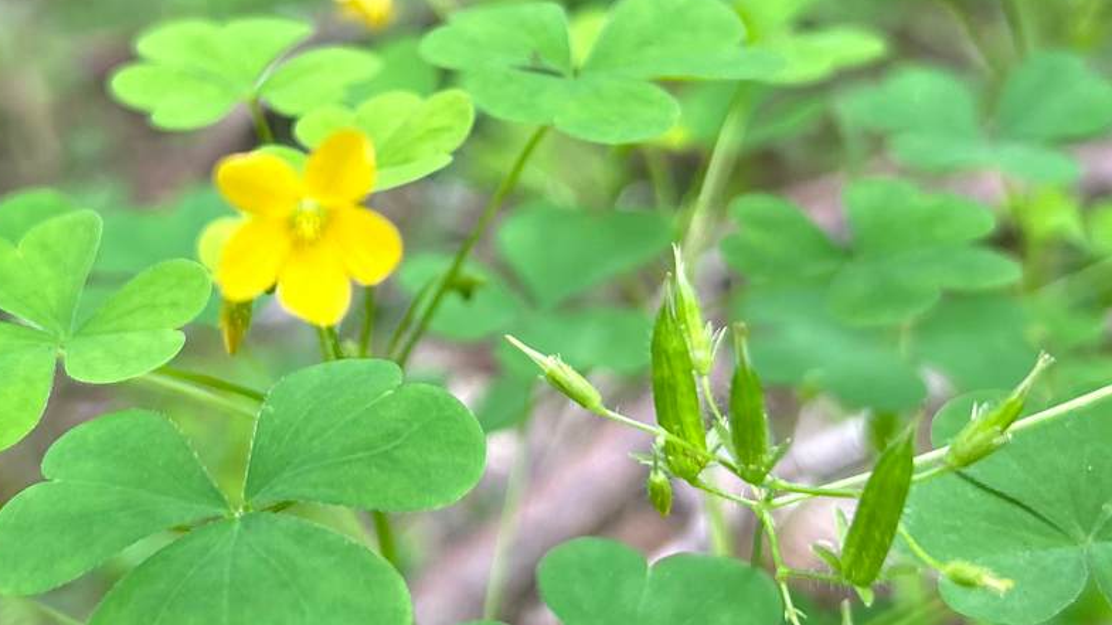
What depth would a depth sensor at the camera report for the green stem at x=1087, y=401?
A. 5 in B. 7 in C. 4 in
C
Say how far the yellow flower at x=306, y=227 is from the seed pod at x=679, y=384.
1 in
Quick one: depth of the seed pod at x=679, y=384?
3 in
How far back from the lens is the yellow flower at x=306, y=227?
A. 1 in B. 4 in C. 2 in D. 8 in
B
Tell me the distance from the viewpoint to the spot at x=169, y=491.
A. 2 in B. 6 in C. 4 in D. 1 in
C
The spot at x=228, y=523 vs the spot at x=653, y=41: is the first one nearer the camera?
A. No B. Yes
B
